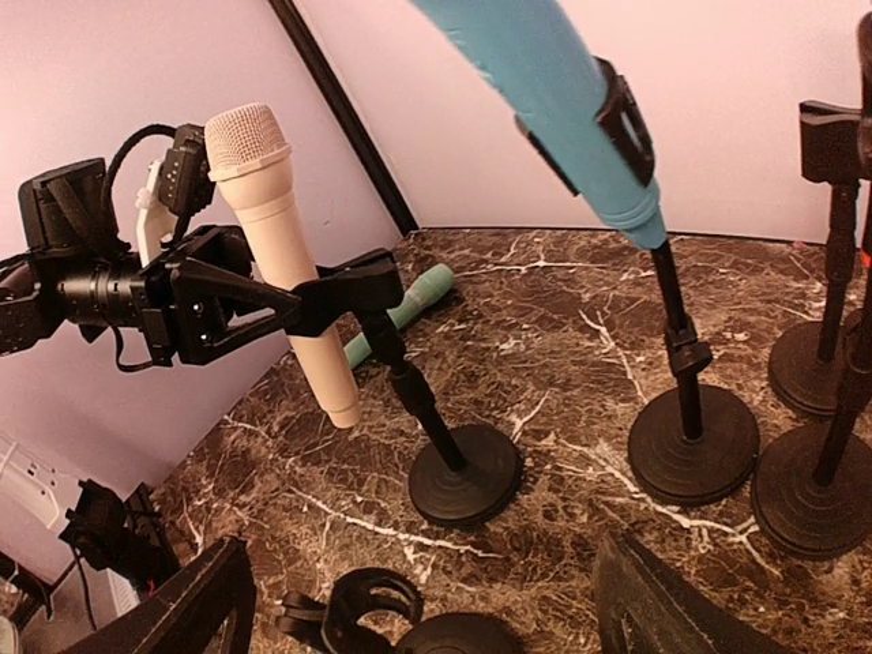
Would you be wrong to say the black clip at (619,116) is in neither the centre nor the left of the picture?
no
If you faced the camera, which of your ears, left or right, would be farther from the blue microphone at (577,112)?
right
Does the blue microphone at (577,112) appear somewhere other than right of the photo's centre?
no
